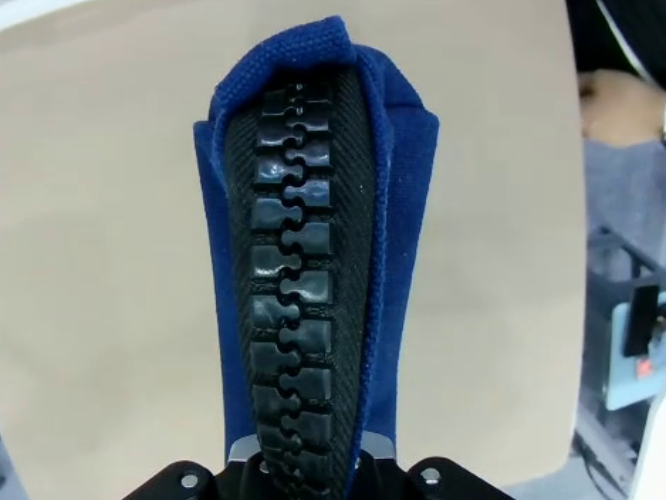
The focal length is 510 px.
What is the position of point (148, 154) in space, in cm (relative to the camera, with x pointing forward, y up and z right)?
(38.7, 7.7, -14.6)

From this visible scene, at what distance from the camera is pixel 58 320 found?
0.417 meters

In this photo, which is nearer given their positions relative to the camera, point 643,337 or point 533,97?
point 533,97

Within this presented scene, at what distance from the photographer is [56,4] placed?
0.332 meters

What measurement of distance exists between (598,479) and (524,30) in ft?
5.329

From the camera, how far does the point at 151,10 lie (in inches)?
14.14

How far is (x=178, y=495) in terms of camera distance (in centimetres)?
9.3

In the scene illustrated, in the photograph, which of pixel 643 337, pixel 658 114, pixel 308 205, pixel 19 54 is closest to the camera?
pixel 308 205

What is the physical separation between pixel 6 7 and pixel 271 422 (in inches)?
14.17

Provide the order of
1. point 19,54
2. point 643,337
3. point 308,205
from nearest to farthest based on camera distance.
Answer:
point 308,205, point 19,54, point 643,337

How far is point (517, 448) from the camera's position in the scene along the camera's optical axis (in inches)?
18.49

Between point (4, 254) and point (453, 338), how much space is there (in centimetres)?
40.9

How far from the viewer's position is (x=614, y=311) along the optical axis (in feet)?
3.111

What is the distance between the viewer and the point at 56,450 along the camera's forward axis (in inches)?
17.74

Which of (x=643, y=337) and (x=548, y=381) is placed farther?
(x=643, y=337)

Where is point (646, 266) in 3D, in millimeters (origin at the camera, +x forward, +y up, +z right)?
(1215, -39, 848)

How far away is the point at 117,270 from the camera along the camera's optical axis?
0.409 metres

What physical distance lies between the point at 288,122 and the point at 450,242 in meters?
0.351

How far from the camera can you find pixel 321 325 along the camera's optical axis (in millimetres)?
78

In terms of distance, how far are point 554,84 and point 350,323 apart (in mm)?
384

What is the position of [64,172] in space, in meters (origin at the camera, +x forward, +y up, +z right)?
(0.386, 0.066, -0.223)

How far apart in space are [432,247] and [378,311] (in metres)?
0.333

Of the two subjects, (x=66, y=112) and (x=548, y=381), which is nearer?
(x=66, y=112)
